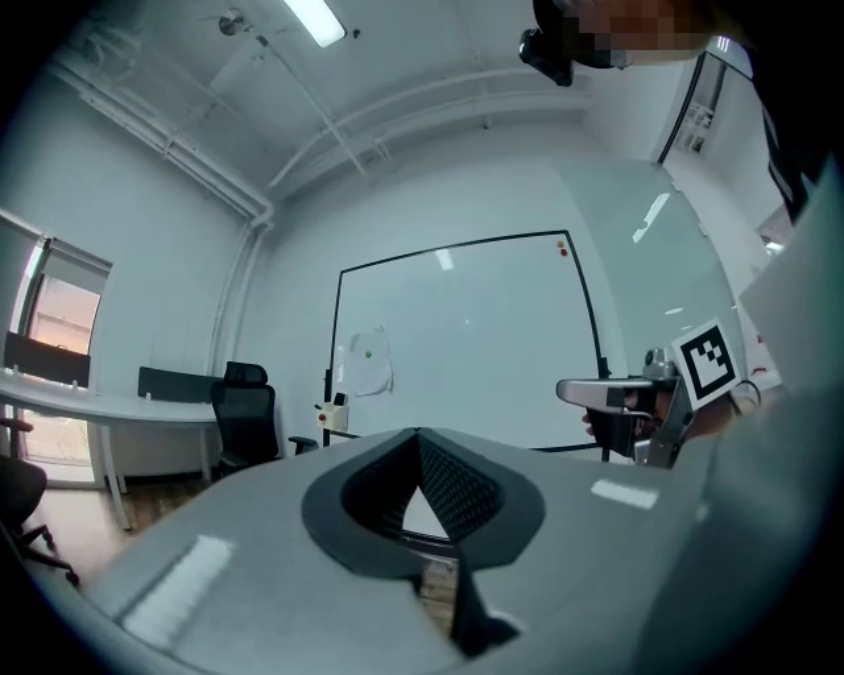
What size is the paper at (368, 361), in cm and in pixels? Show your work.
Physical span: about 29.3 cm
Endpoints: (364, 333), (373, 394)
Apparent span = sqrt((373 - 364)^2 + (394 - 333)^2) = 62 px
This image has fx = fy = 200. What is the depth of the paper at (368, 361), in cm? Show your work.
Depth = focal length * physical span / apparent span = 200 * 29.3 / 62 = 94.5 cm
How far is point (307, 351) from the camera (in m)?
1.481
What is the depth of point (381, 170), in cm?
178.6
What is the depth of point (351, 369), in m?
0.929
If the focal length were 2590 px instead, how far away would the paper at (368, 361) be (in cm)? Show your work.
Depth = focal length * physical span / apparent span = 2590 * 29.3 / 62 = 1224.0 cm
